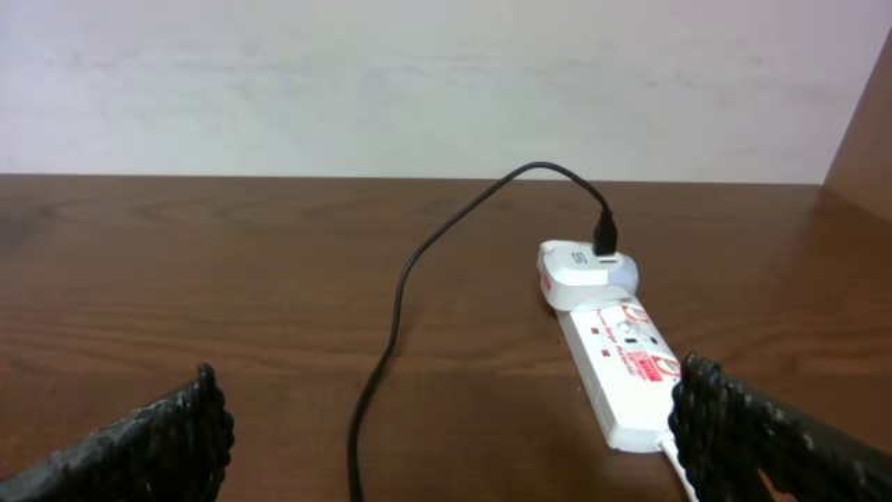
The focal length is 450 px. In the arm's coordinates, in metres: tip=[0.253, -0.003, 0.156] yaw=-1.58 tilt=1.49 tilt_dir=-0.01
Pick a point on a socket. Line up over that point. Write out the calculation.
Socket: at (629, 370)
Going straight down, the gripper lands: below the image
Gap right in the image: about 0.124 m
Gap up in the image: about 0.154 m
Image right, in the arm's axes = (cos(yaw), sin(yaw)) = (cos(-1.58), sin(-1.58)) = (-0.009, -1.000)
Image up, in the arm's axes = (-sin(yaw), cos(yaw)) = (1.000, -0.009)
Move = gap right * image right + gap up * image up = 0.124 * (-0.009, -1.000) + 0.154 * (1.000, -0.009) = (0.153, -0.125) m
New position = tip + move = (0.253, -0.003) + (0.153, -0.125) = (0.406, -0.128) m
Length of the move = sqrt(0.153^2 + (-0.125)^2) = 0.198 m
Lined up before moving (within 0.02 m)? 0.198 >= 0.02, so no
